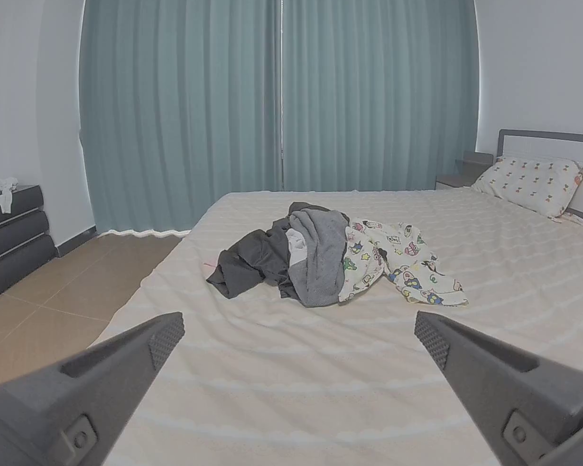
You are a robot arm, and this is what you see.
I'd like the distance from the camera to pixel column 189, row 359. 0.37 m
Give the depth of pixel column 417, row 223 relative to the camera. 0.94 m
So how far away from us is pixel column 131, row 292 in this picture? 1.19 m
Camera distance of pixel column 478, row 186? 1.36 m
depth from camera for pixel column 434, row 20 1.29 m
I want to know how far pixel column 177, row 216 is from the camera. 1.84 m
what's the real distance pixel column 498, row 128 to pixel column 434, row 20 1.00 m
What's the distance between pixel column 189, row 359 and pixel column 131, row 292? 1.07 m
